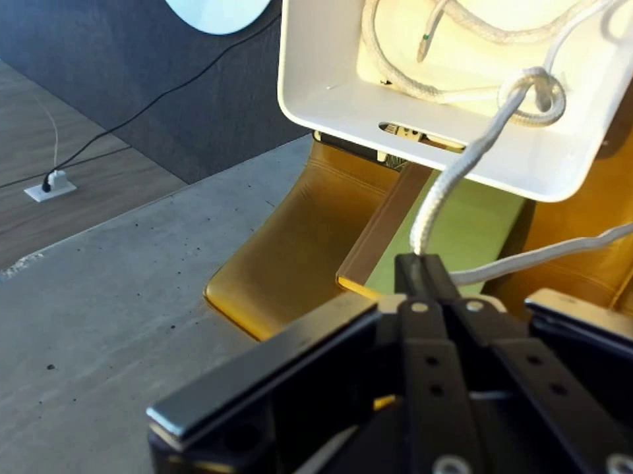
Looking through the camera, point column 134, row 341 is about 24.3 inches away.
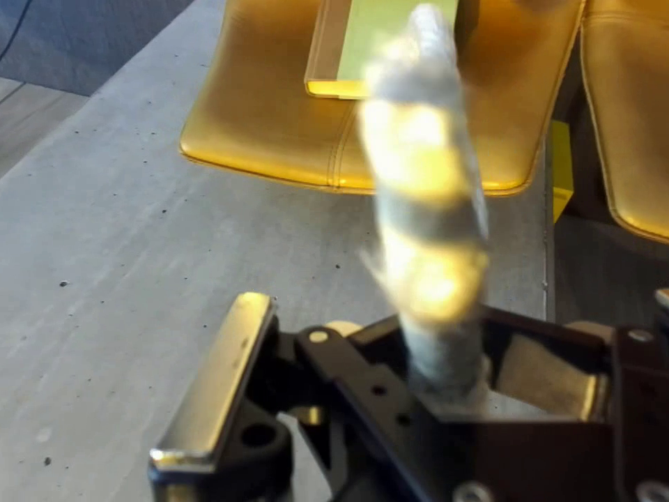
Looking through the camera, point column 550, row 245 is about 25.4 inches away.
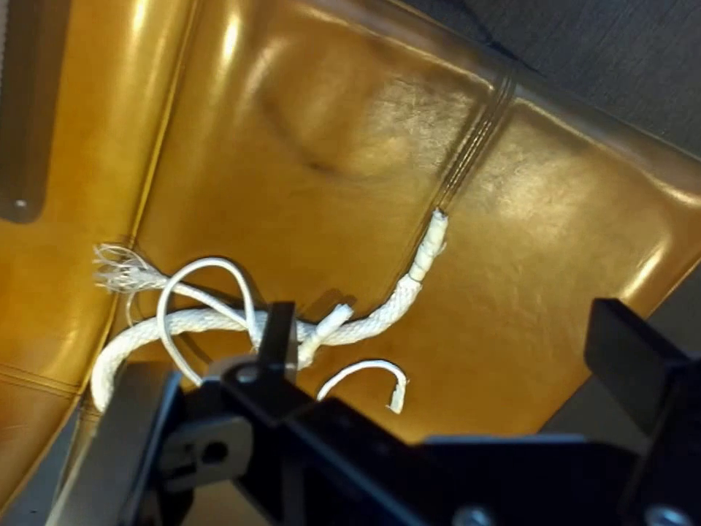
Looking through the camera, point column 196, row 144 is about 15.5 inches away.
